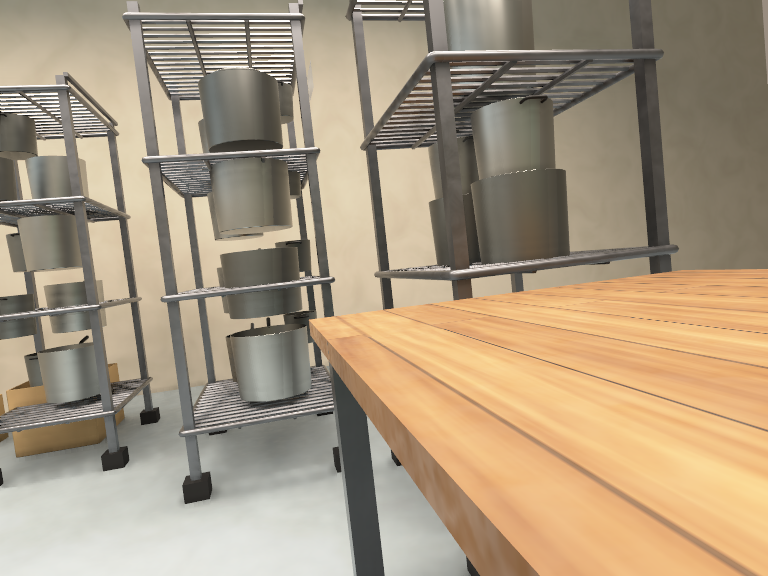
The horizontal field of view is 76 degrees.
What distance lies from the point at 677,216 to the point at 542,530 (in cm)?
616.2

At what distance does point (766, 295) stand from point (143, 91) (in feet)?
7.041

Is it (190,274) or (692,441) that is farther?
(190,274)

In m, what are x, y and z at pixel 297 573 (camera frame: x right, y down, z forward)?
(-0.262, 0.865, 1.500)

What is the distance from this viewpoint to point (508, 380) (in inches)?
16.49

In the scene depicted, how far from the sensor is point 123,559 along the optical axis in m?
1.683

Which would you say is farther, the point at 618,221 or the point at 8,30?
the point at 618,221

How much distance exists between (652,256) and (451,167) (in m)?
0.692

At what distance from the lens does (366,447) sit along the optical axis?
104.4cm

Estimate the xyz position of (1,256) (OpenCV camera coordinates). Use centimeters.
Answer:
(-305.2, -25.1, 395.2)

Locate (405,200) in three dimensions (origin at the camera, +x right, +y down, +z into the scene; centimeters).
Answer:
(20.4, -83.1, 470.6)

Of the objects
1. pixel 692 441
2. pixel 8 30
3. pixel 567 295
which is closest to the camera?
pixel 692 441

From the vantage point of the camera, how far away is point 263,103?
2202 millimetres

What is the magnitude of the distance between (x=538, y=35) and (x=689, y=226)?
2.642m

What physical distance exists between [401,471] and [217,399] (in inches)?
40.88

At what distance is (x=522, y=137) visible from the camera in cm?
148.8

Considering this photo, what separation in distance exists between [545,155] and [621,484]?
143.1 cm

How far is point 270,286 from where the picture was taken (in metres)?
2.112

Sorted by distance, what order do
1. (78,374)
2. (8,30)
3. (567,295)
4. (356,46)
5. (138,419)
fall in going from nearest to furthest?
(567,295)
(356,46)
(78,374)
(138,419)
(8,30)

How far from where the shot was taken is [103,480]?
2406 millimetres

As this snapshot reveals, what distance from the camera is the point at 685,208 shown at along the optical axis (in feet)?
17.847

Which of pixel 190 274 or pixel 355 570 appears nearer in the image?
pixel 355 570

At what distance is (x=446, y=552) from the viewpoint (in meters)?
1.523
